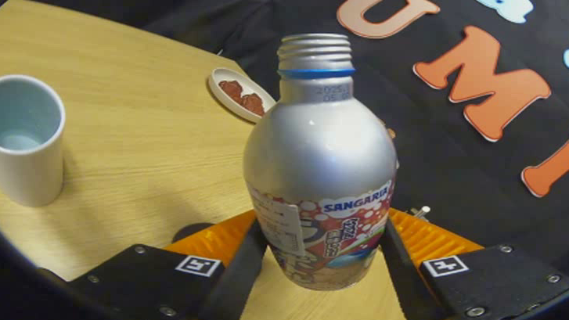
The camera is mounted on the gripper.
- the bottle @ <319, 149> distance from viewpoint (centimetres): 8.8
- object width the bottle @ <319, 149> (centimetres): 6.2
